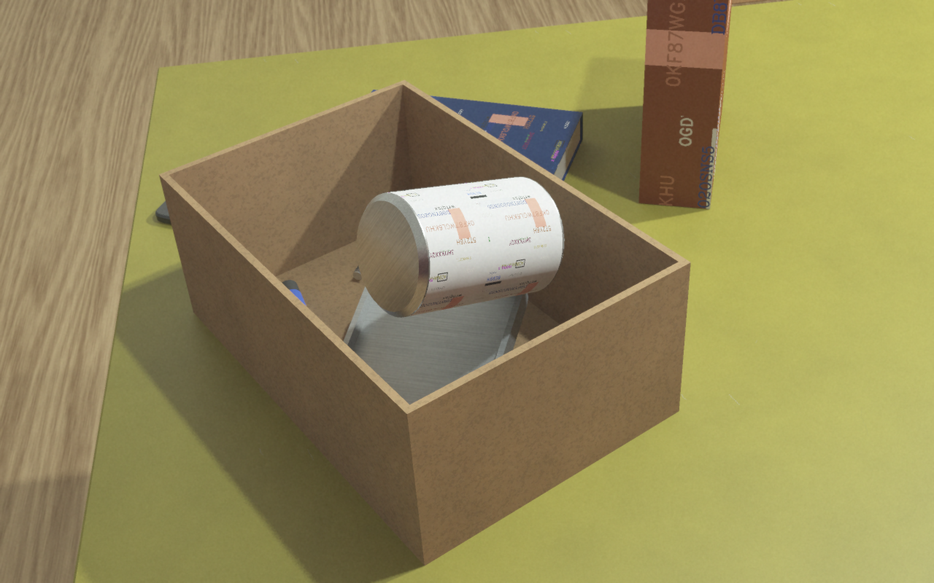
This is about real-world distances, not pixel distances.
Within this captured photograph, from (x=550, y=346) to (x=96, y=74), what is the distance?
93.26 inches

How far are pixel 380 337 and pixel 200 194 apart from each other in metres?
0.162

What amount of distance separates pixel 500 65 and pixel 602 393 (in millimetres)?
534

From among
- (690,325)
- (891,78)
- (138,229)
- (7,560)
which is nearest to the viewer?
(690,325)

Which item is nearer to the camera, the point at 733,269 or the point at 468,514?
the point at 468,514

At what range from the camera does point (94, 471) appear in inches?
29.63

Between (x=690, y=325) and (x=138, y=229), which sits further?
(x=138, y=229)

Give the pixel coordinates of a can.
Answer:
[458,245]

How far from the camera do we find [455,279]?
686 mm

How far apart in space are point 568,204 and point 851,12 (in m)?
0.594

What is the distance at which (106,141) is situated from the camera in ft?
8.277

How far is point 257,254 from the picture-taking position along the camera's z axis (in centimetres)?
87.9

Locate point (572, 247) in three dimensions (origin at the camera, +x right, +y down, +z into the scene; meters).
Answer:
(0.069, -0.029, 0.783)

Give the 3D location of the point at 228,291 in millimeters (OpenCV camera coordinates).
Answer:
(-156, 0, 778)

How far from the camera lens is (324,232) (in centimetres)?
90.8

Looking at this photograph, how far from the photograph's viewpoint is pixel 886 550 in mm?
670

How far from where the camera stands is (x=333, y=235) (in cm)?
91.4

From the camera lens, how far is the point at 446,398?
0.618 m
